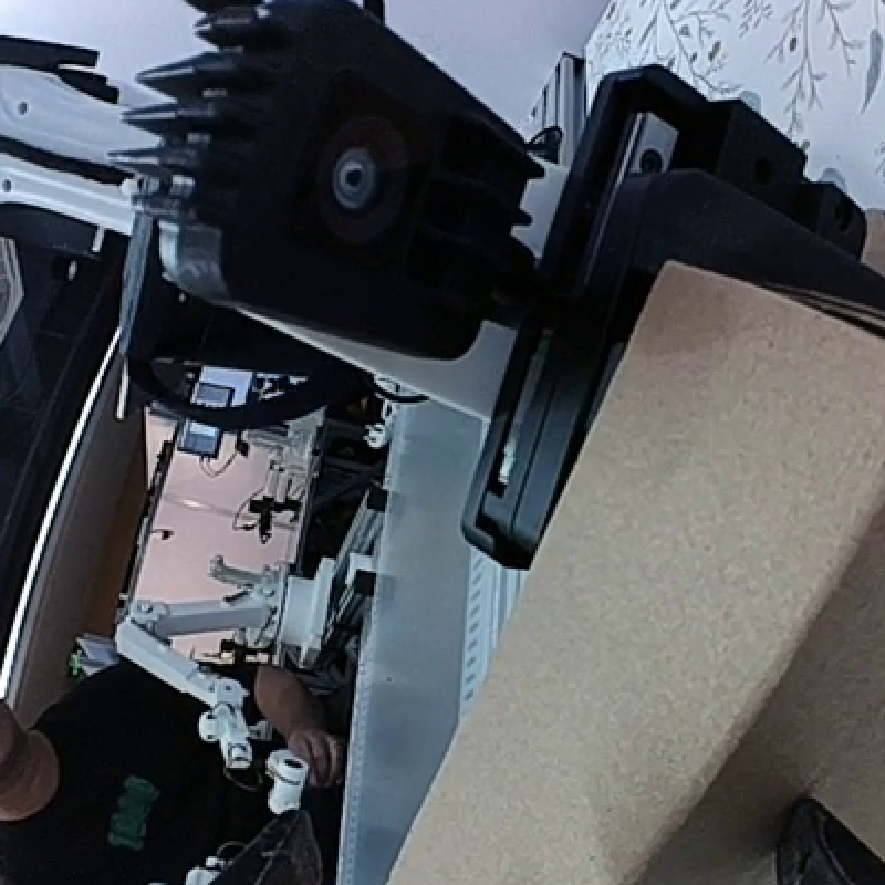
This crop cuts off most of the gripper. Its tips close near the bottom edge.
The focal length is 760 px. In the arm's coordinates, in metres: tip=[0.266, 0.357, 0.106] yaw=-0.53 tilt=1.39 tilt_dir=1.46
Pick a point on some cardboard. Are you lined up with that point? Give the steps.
Cardboard: pixel (841, 574)
Spot straight below the gripper: (569, 850)
Error right in the picture ≈ 0.049 m
Error up in the picture ≈ 0.019 m
Picture right, in the arm's axes = (cos(yaw), sin(yaw)) = (cos(-0.53), sin(-0.53)) = (0.863, -0.506)
Picture up, in the arm's axes = (-sin(yaw), cos(yaw)) = (0.506, 0.863)
Move = error right * picture right + error up * picture up = 0.049 * (0.863, -0.506) + 0.019 * (0.506, 0.863) = (0.052, -0.008) m
Target = tip + move = (0.266, 0.357) + (0.052, -0.008) = (0.318, 0.349) m
Length of the move = sqrt(0.052^2 + (-0.008)^2) = 0.053 m
Lined up (within 0.02 m)? 0.053 >= 0.02, so no
